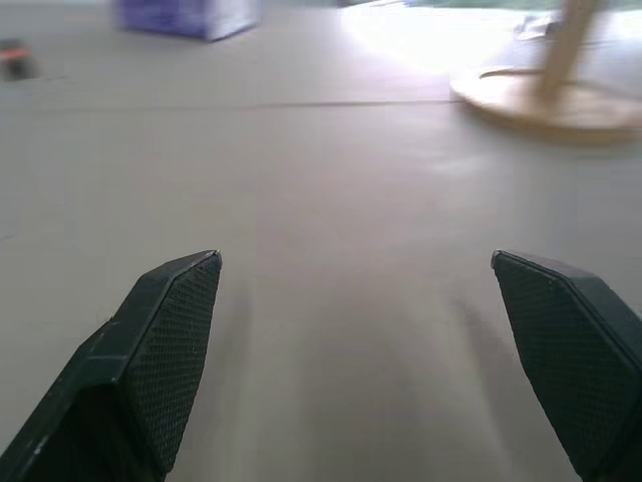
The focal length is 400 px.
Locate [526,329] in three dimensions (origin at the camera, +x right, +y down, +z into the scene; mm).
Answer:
(46, 19, 87)

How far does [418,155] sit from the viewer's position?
0.211 meters

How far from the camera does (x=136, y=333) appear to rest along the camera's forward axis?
2.43 inches

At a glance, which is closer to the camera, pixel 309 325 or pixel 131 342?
pixel 131 342

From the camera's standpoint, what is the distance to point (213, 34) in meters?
0.365

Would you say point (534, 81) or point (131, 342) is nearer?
point (131, 342)

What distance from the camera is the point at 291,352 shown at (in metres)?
0.112

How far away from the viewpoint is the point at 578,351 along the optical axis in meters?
0.068

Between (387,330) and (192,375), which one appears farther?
(387,330)

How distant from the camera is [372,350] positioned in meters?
0.114

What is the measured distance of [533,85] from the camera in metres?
0.280

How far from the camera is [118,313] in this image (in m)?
0.065

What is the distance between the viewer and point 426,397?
103mm

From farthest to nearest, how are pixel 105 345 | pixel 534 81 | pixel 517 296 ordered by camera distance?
pixel 534 81, pixel 517 296, pixel 105 345

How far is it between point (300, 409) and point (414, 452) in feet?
0.095

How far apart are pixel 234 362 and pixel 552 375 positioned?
7.6 cm

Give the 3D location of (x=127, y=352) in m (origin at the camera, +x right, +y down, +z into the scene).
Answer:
(-0.029, 0.017, 0.059)

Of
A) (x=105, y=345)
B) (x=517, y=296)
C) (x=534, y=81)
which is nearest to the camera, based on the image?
(x=105, y=345)

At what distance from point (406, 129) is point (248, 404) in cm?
18.9

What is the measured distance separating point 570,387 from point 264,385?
0.069 metres

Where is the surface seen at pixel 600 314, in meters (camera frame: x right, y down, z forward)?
(0.046, 0.012, 0.065)

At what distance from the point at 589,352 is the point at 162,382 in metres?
0.072

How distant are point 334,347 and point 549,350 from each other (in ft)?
0.184
